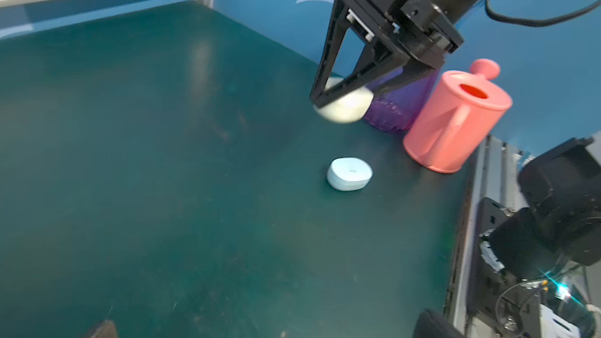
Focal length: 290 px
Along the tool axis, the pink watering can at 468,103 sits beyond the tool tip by 32 cm.
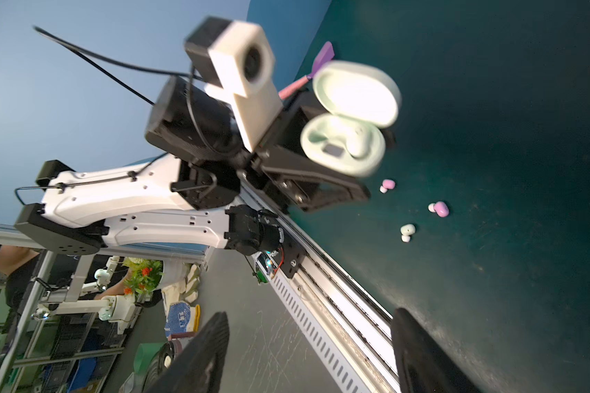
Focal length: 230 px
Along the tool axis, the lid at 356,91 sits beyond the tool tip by 9 cm.
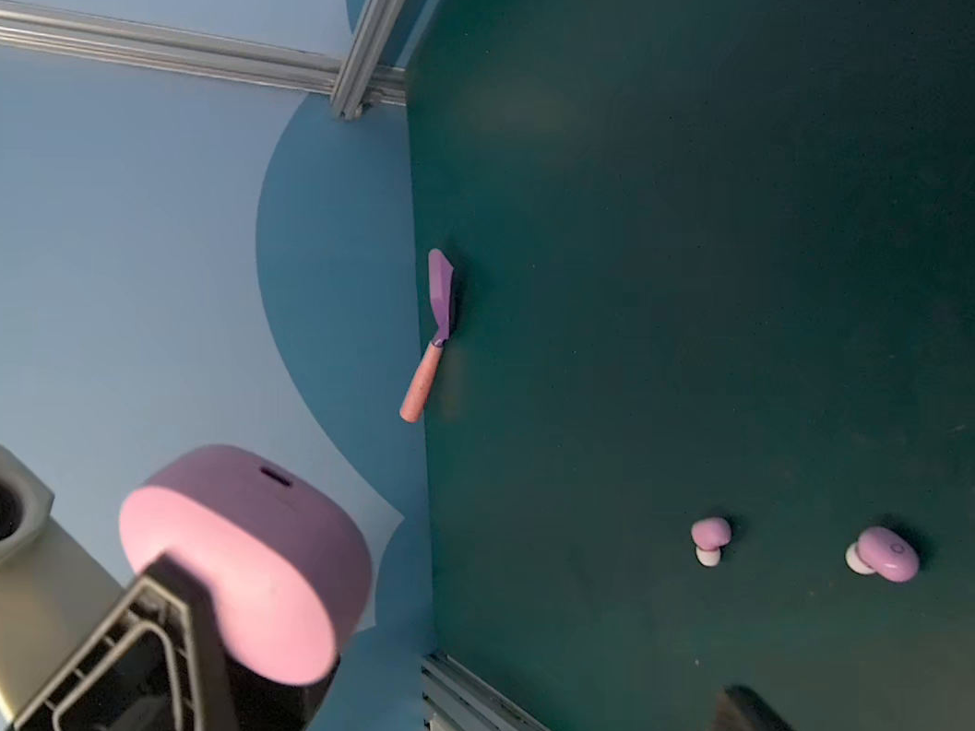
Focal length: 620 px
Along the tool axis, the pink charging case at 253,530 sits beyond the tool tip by 4 cm.
